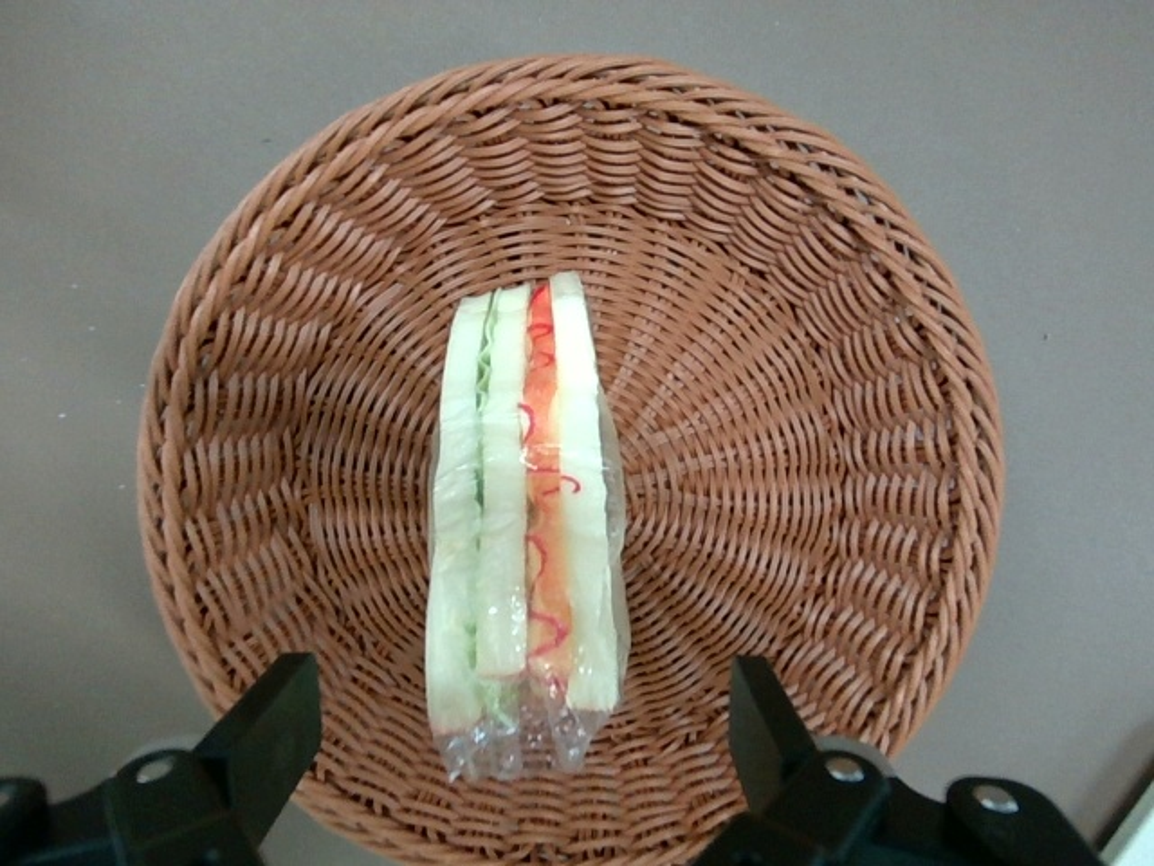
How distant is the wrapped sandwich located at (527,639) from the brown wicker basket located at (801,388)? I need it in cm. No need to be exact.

About 16 cm

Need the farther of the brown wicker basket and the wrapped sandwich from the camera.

The brown wicker basket

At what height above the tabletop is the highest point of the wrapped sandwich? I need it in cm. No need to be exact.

About 13 cm

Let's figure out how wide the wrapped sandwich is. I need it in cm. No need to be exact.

About 5 cm

